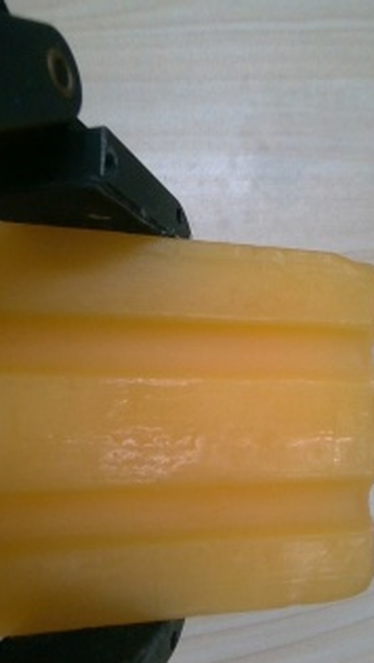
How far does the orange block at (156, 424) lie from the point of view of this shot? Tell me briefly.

The camera is 78 millimetres from the orange block at (156, 424).

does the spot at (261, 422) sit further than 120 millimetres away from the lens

Nope.

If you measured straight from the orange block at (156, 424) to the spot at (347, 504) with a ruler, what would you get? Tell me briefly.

I get 41 millimetres.

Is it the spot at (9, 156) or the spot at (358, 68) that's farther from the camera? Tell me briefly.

It would be the spot at (358, 68).

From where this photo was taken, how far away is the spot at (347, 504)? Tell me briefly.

Approximately 85 millimetres.

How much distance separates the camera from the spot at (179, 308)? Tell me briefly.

The depth is 82 millimetres.

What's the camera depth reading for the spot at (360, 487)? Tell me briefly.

It's about 85 millimetres away.

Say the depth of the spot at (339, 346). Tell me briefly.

Estimated at 87 millimetres.

